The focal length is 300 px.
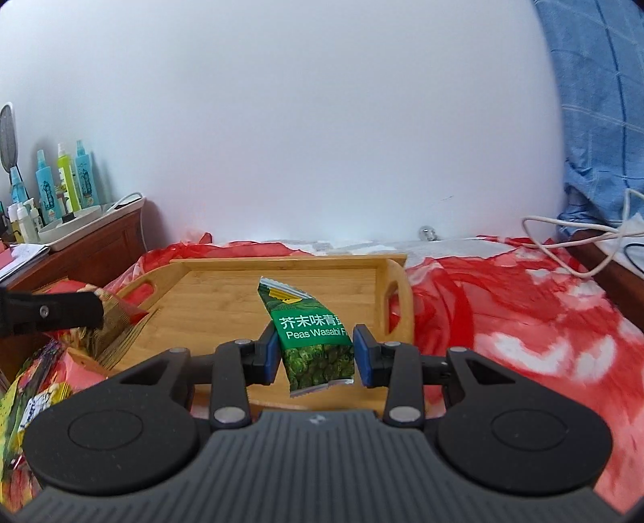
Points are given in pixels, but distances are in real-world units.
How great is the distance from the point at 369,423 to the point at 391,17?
1.950 ft

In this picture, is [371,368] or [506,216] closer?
[371,368]

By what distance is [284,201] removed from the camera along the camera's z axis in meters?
0.599

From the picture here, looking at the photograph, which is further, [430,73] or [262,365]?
[430,73]

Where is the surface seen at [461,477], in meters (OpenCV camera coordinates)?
(0.024, 0.038, 0.037)

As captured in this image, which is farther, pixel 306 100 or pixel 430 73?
pixel 306 100

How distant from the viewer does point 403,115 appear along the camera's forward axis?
483mm

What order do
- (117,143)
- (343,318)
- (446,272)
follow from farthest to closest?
(117,143)
(446,272)
(343,318)

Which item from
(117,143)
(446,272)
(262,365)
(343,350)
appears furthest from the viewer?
(117,143)

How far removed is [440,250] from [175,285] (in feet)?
1.410

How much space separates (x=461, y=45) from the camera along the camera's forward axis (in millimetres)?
397

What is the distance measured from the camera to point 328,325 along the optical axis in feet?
0.436

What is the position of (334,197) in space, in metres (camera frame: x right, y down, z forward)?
(0.028, -0.117, 0.575)

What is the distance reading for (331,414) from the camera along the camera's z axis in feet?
0.187

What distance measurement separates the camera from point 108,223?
1.715 feet

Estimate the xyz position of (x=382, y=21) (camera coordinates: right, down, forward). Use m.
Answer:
(0.113, -0.425, 0.410)

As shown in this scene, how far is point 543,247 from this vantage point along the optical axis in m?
0.422

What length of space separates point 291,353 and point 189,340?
216 millimetres

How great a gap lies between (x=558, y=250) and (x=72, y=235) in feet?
2.927

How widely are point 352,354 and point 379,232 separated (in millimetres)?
477

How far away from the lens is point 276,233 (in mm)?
631

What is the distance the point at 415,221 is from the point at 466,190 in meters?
0.119

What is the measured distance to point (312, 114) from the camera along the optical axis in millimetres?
514
